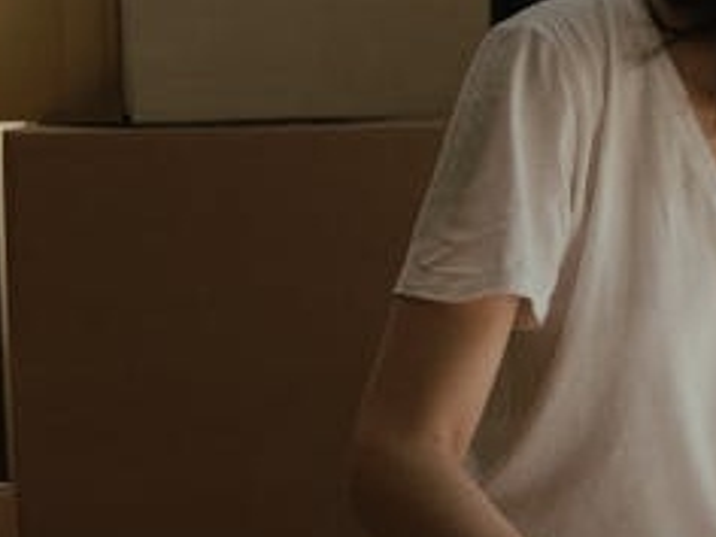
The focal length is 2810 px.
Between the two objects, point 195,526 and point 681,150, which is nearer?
point 681,150

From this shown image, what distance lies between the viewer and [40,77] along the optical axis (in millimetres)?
2279

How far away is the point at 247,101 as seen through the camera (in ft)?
7.31

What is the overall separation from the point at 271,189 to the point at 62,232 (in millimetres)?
169

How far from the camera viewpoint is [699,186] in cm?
149

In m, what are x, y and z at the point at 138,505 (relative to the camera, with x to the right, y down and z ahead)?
(-0.17, 0.19, 2.23)

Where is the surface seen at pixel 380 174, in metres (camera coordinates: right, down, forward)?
(0.02, -0.07, 2.18)

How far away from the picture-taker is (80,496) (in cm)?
224

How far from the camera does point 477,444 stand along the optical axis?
1.60m

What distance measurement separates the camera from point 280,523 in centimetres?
223

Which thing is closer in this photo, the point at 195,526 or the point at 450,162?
the point at 450,162

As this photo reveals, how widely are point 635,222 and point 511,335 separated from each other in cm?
11

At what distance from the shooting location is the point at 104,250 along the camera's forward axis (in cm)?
222

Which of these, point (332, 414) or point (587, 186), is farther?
point (332, 414)

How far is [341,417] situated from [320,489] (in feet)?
0.20

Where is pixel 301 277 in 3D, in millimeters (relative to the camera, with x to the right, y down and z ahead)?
(-43, 7, 2201)

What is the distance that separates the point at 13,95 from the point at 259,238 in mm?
248

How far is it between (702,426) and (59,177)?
823 millimetres

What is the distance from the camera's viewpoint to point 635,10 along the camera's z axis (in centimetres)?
153

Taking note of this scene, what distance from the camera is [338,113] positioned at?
224cm

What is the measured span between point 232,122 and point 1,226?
22cm
